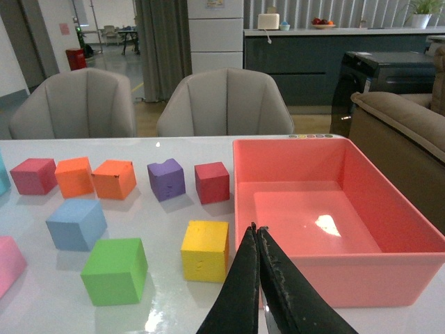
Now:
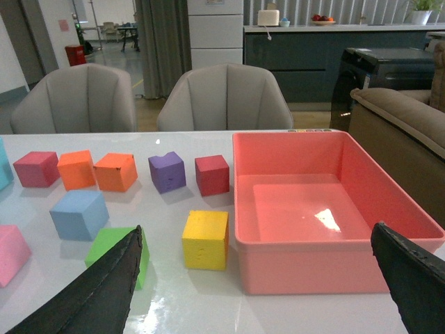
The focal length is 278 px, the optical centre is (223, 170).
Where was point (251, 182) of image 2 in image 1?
[251, 190]
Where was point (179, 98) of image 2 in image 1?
[179, 103]
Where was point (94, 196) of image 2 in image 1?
[92, 205]
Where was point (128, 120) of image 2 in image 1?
[128, 125]
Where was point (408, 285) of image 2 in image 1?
on the gripper
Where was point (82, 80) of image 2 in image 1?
[81, 84]
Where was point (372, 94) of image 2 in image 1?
[373, 98]
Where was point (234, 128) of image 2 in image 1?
[234, 133]
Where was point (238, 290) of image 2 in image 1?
hidden
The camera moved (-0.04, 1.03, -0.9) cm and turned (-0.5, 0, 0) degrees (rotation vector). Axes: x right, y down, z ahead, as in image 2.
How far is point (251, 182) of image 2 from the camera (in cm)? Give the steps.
Same point in image 1: (251, 190)
Lens distortion: small
With the camera's turn undone = (251, 190) rotated by (0.5, 0, 0) degrees = (251, 188)
Disparity in y = 188 - 182 = 6 px, too small to triangulate
Estimated depth ≈ 60.6 cm
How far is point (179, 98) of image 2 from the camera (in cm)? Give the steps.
Same point in image 1: (179, 103)
Lens distortion: small
With the camera's turn undone = (179, 103) rotated by (0.5, 0, 0) degrees = (179, 100)
Disparity in y = 100 - 98 = 2 px, too small to triangulate
Estimated depth ≈ 99.0 cm
